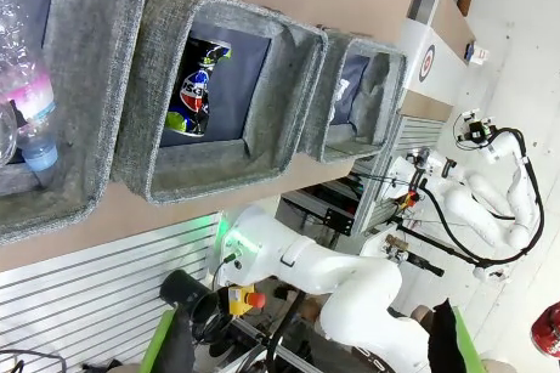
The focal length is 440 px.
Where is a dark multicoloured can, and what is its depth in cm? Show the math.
Location: (188, 107)
Endpoints: (183, 132), (210, 40)
Size in the image = √((210 − 183)² + (132 − 40)²) = 96 px
Real size ≈ 10.7 cm
Depth = focal length × real size / size in the image = 440 × 10.7 / 96 = 49.0 cm
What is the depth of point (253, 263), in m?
1.000
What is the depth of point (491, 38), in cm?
314.8
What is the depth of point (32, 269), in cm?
59.1
